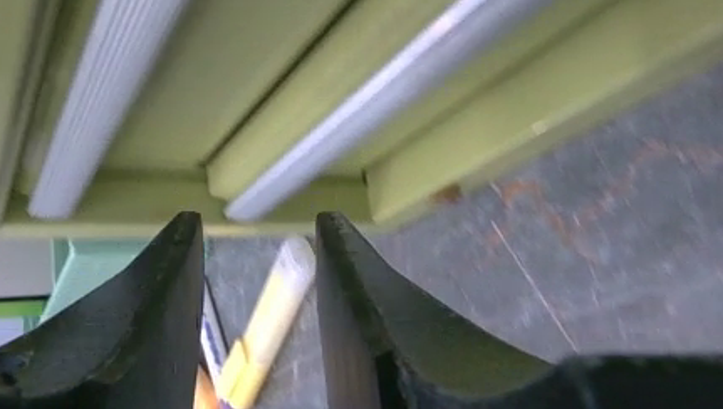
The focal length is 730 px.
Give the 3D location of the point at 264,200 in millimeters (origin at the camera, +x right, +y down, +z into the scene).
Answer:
(-30, -1, 221)

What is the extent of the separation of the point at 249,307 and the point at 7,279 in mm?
224

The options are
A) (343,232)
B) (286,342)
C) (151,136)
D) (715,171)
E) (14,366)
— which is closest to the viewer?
(14,366)

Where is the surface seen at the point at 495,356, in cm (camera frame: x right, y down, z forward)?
(1.3, 1.5, 7.8)

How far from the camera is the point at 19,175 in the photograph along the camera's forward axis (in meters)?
0.179

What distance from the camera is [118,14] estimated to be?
11.4 cm

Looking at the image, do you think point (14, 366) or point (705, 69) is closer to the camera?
point (14, 366)

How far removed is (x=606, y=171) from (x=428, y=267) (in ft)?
0.276

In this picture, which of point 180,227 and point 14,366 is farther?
point 180,227

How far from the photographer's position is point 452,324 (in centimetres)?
9.2

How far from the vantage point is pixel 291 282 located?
1.123 ft

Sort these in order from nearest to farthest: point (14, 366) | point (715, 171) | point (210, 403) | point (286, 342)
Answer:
point (14, 366), point (715, 171), point (286, 342), point (210, 403)

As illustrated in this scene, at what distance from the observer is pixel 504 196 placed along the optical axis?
234mm

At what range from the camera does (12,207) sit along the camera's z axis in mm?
195

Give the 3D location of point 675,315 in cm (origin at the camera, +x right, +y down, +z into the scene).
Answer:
(7.3, 2.6, 18.4)

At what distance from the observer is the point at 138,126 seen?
0.191 meters

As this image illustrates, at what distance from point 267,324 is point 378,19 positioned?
9.45 inches

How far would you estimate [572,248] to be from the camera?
21.1 cm

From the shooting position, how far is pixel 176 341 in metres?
0.097

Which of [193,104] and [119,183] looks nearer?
[193,104]

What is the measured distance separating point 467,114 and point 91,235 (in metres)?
0.122

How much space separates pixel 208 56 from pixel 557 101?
0.090m
